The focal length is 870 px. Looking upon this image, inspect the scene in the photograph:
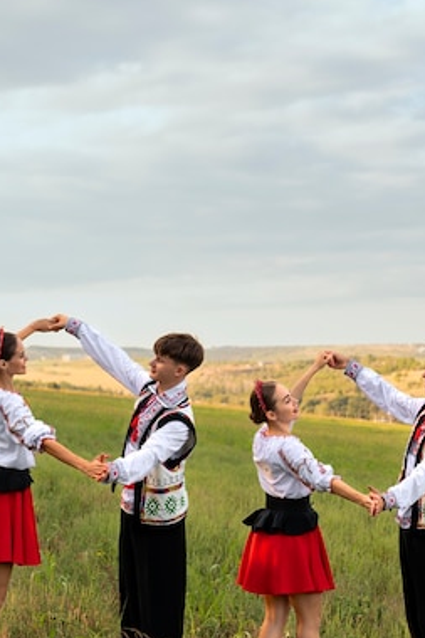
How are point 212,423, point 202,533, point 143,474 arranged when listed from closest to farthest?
1. point 143,474
2. point 202,533
3. point 212,423

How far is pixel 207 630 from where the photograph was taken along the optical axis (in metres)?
6.93

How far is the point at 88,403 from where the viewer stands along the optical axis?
156ft

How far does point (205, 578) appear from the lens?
8412 mm

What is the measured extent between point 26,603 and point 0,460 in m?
1.84

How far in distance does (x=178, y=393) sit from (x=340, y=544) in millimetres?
5953

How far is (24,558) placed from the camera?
5.58m

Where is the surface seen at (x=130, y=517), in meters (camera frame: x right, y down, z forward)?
(-0.53, 1.29, 5.50)

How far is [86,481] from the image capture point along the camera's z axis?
14.7 meters

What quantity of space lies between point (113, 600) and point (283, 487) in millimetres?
2771

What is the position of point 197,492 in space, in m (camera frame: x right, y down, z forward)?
(-0.26, 3.03, 14.86)

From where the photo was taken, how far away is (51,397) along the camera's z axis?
5384cm

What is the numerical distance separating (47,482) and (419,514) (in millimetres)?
9555

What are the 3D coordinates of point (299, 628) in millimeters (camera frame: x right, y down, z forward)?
(568, 2017, 5481)

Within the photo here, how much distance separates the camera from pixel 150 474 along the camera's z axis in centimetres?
534

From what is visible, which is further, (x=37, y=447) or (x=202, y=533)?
(x=202, y=533)

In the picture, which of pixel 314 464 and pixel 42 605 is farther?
pixel 42 605

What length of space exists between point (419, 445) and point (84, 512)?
7209 millimetres

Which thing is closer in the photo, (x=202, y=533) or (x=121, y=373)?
(x=121, y=373)

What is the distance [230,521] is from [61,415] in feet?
78.4

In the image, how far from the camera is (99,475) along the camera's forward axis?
496 centimetres

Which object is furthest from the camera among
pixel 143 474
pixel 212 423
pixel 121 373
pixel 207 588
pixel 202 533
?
pixel 212 423

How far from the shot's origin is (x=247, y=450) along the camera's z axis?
28744mm
